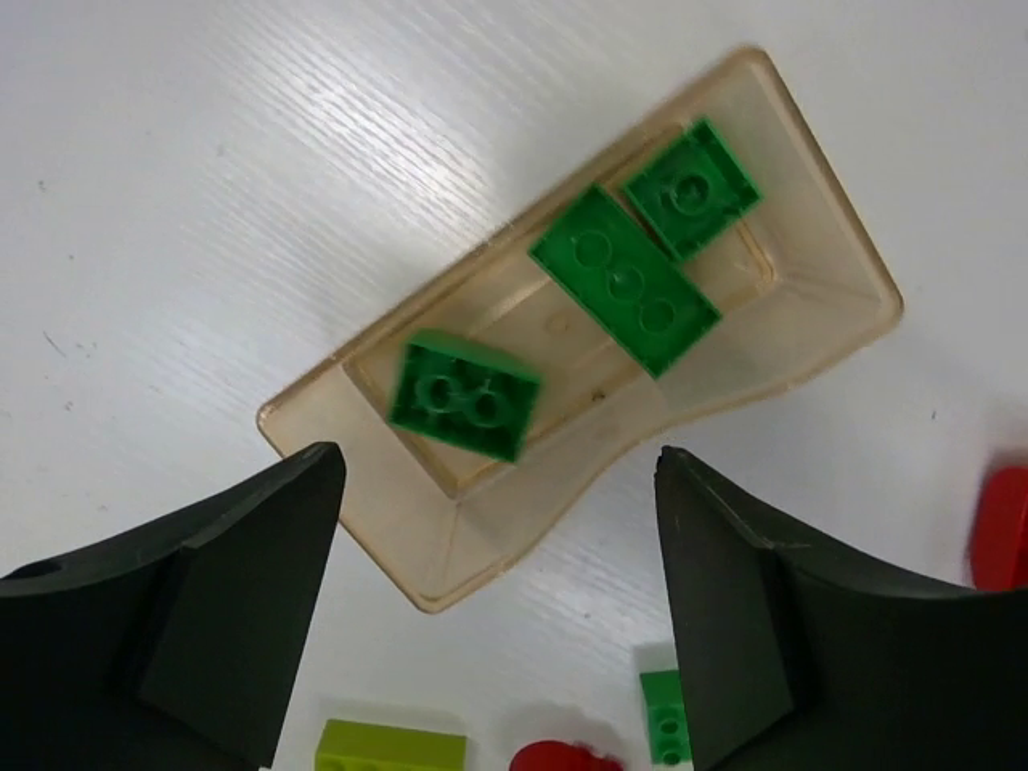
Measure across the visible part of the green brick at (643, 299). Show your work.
True size: about 6.1 cm
Edge pixels: (560, 216), (690, 345)
Apparent size = sqrt((690 - 560)^2 + (345 - 216)^2) = 183 px
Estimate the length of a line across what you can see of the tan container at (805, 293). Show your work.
True size: about 8.9 cm
Edge pixels: (503, 228), (651, 434)
Apparent size = sqrt((651 - 503)^2 + (434 - 228)^2) = 254 px
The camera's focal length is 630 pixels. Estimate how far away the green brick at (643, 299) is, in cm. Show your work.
Depth = focal length * true size / apparent size = 630 * 6.1 / 183 = 21.0 cm
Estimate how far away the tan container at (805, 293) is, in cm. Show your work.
Depth = focal length * true size / apparent size = 630 * 8.9 / 254 = 22.1 cm
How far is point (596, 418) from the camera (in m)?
0.238
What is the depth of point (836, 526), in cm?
25.1
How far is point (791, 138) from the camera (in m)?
0.208
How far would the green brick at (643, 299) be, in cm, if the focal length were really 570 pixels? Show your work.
Depth = focal length * true size / apparent size = 570 * 6.1 / 183 = 19.0 cm
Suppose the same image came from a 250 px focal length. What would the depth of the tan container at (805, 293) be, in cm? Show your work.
Depth = focal length * true size / apparent size = 250 * 8.9 / 254 = 8.8 cm
